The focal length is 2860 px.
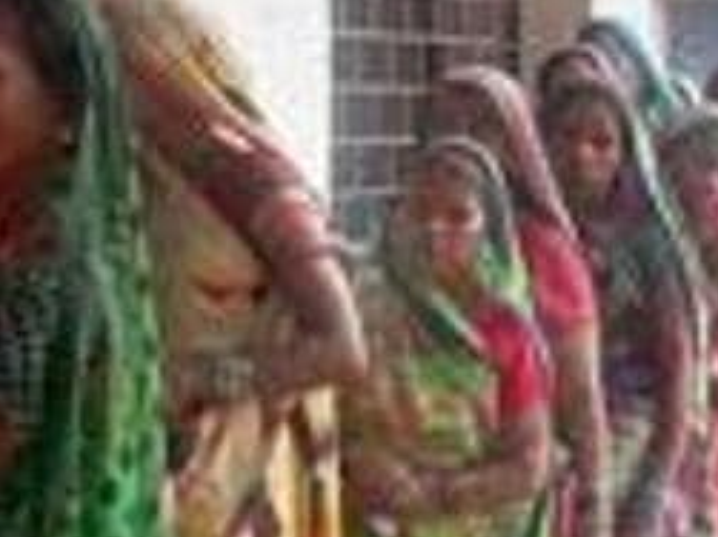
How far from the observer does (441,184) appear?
4.63 m

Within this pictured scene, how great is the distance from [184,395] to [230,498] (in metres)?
0.16

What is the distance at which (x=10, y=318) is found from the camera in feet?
9.04

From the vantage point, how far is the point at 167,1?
143 inches

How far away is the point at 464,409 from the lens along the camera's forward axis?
15.0 ft

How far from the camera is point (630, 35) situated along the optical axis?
6491 millimetres

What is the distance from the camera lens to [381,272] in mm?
4694

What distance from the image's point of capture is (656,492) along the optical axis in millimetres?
5421

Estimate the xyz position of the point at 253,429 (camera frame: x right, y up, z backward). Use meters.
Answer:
(-0.14, -0.21, -3.73)

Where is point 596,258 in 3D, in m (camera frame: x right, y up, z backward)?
(0.44, 0.02, -5.38)

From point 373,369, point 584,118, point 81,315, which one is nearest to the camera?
point 81,315

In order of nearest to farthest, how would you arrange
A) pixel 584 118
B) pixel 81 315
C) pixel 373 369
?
pixel 81 315 → pixel 373 369 → pixel 584 118

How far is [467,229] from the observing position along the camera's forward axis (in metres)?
4.61

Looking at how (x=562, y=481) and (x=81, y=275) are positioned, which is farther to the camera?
(x=562, y=481)

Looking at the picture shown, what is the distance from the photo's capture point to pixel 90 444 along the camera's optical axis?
9.28 ft

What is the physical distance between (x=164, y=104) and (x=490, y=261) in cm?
118

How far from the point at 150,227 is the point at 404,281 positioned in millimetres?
1022

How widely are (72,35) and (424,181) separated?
1856 millimetres

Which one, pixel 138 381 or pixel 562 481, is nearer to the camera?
pixel 138 381

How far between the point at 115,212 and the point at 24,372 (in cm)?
21

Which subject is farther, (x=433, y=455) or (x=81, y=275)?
(x=433, y=455)

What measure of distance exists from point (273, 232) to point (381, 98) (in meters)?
2.97

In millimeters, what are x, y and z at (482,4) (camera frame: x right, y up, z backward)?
(316, 683, -7450)
